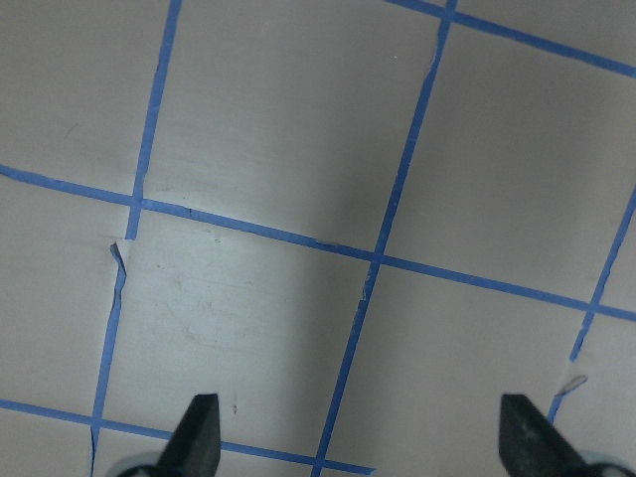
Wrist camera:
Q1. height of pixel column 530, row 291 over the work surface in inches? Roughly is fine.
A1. ~0 in.

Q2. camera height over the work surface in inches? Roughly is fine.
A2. ~18 in.

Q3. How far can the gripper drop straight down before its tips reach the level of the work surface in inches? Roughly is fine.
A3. ~12 in.

